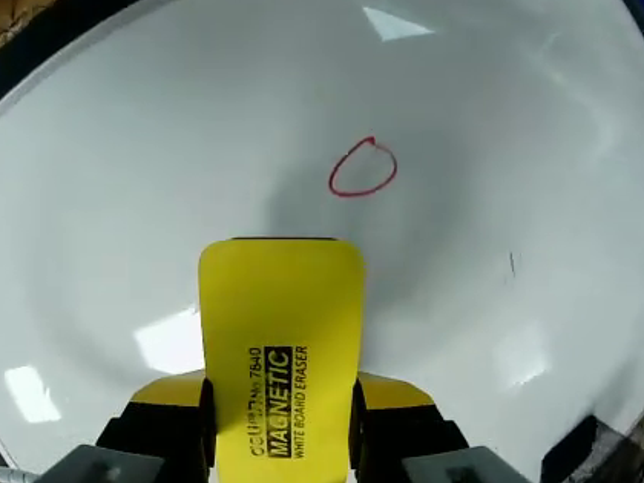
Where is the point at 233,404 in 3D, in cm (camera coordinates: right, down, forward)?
(-2.5, 4.8, 8.4)

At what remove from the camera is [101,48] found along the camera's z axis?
0.140m

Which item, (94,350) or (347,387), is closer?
(347,387)

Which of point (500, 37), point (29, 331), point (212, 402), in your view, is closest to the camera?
point (212, 402)

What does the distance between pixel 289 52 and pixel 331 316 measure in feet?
0.462

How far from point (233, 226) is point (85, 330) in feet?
0.365

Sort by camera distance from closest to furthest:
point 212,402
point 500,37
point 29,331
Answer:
point 212,402, point 29,331, point 500,37

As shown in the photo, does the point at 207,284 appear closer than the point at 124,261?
Yes

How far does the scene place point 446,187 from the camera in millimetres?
166

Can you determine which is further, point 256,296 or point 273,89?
point 273,89

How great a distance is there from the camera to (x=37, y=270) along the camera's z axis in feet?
0.461

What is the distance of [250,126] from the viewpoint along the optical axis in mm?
153

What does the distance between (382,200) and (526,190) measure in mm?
100

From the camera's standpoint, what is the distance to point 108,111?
14.3cm

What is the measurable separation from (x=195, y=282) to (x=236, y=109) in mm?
91

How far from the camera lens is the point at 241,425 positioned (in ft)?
0.277

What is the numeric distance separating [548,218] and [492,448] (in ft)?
0.548

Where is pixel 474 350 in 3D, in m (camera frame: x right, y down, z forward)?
(0.093, 0.065, 0.172)

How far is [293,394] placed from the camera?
0.281ft

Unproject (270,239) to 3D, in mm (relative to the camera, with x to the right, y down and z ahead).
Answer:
(-14, 0, 86)

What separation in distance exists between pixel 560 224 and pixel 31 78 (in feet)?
1.242

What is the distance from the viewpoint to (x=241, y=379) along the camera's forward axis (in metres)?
0.084

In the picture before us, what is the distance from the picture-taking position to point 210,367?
84mm
